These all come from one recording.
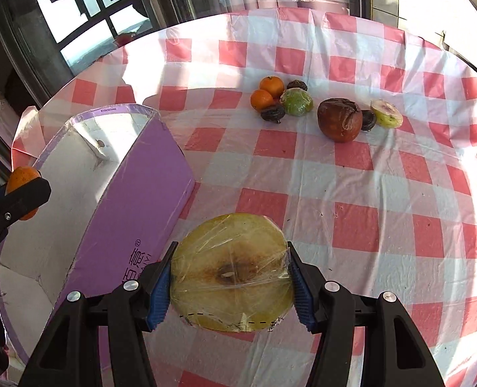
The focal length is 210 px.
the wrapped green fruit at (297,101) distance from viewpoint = 30 cm
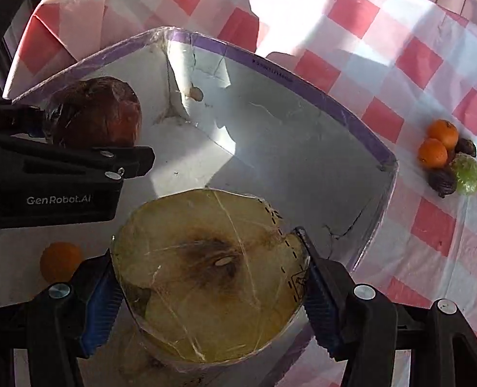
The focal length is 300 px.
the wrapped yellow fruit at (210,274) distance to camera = 9 cm
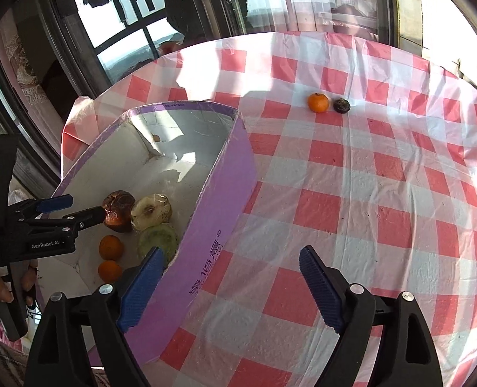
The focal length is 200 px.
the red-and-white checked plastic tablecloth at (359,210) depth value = 22 cm
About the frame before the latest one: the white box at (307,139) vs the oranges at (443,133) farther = the oranges
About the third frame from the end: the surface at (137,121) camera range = 22 cm
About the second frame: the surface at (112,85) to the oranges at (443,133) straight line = 38 cm
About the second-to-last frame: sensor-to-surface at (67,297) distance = 7 cm
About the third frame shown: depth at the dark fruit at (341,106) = 34 cm
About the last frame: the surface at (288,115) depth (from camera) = 37 cm
